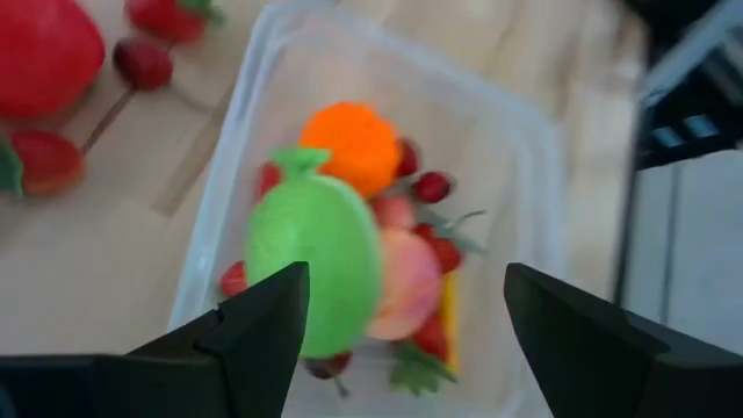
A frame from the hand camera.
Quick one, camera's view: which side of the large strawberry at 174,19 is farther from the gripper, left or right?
Left.
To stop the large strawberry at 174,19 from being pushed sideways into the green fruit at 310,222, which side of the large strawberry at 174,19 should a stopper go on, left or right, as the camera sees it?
Right.
